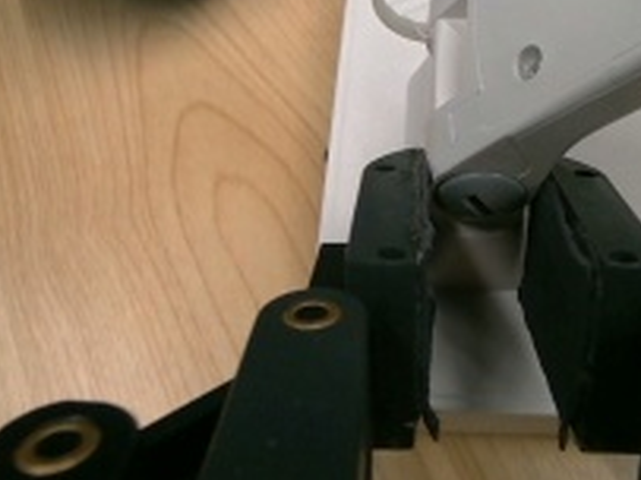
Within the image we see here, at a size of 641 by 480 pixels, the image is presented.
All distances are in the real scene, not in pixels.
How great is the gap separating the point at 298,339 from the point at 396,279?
0.48 inches

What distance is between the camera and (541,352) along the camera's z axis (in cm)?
8.6

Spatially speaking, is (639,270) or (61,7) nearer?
(639,270)

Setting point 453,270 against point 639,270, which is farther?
point 453,270

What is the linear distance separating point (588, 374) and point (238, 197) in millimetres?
90

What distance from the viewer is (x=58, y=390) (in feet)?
0.433

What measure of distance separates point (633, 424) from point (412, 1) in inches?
3.64

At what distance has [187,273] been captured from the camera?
13.9 cm

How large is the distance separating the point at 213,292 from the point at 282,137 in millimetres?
37

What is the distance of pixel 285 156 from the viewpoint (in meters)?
0.149

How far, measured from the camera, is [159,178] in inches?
5.92

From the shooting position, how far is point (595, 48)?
6.5cm

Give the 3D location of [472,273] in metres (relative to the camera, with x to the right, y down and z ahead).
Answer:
(0.022, 0.005, 0.098)

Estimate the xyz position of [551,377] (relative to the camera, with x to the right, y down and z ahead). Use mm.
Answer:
(28, 17, 83)

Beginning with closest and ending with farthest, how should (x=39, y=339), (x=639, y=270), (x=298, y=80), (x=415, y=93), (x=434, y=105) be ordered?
(x=639, y=270) < (x=434, y=105) < (x=415, y=93) < (x=39, y=339) < (x=298, y=80)

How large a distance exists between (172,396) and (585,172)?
0.082 metres

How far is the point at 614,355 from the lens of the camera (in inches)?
2.76

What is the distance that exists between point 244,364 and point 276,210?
0.268 ft

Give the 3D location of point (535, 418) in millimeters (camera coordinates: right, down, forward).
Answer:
(31, 26, 97)

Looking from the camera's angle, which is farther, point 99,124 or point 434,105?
point 99,124

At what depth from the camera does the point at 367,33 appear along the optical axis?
5.29 inches

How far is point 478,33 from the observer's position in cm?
8.5

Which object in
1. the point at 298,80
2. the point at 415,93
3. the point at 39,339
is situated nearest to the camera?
the point at 415,93
